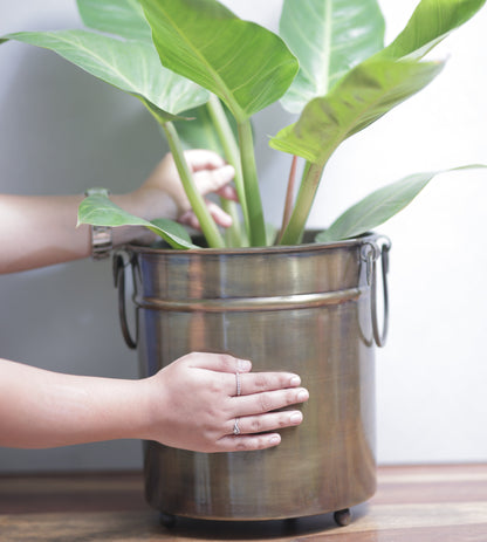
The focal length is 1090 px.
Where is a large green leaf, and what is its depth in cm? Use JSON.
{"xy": [352, 107], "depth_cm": 105.9}
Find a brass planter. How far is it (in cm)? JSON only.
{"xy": [275, 336], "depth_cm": 116.6}
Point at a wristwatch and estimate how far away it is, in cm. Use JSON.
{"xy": [100, 232], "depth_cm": 130.5}
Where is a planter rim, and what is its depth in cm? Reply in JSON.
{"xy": [260, 251], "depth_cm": 115.2}
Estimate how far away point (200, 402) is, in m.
1.148
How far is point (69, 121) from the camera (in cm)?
147.9
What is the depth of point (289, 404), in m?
1.172
